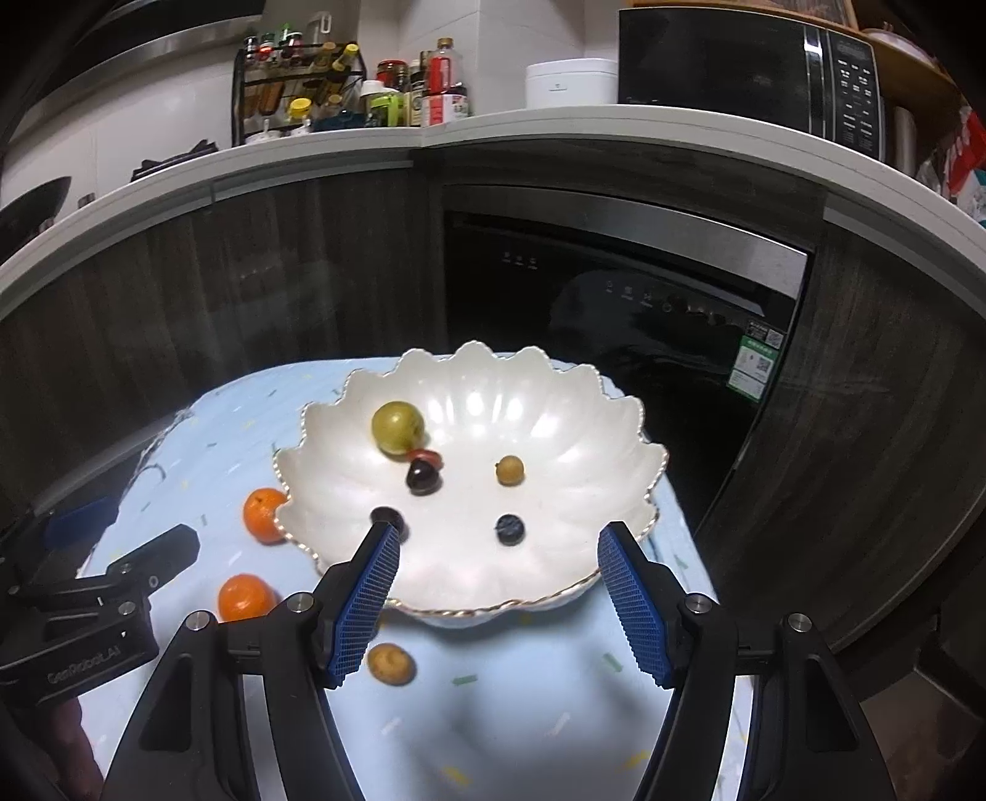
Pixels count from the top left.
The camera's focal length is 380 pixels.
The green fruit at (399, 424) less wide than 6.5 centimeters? Yes.
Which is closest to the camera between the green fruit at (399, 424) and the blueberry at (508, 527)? blueberry
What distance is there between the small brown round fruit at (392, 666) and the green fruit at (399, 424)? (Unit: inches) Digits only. 7.8
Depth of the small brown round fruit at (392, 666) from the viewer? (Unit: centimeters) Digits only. 17.8
